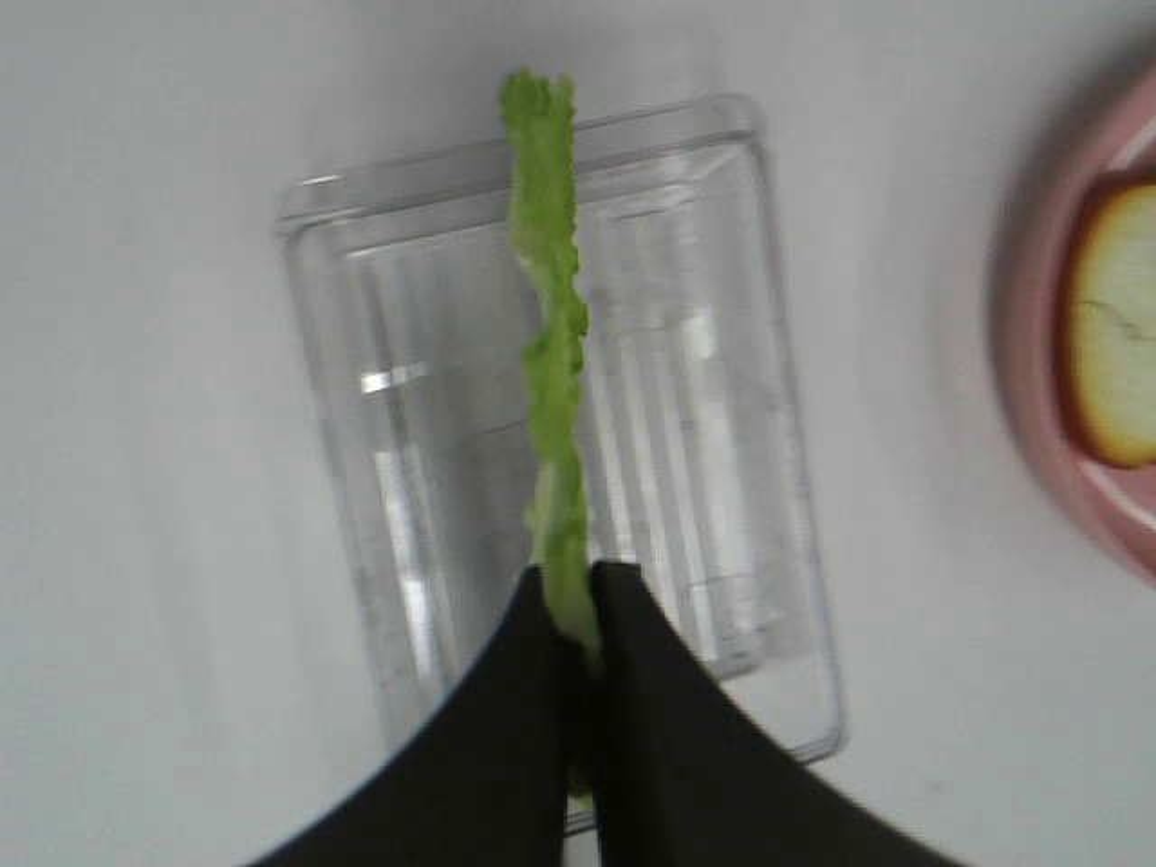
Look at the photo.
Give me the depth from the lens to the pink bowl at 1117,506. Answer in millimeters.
319
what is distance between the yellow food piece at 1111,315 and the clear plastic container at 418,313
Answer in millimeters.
226
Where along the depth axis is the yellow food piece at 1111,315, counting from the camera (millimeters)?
293
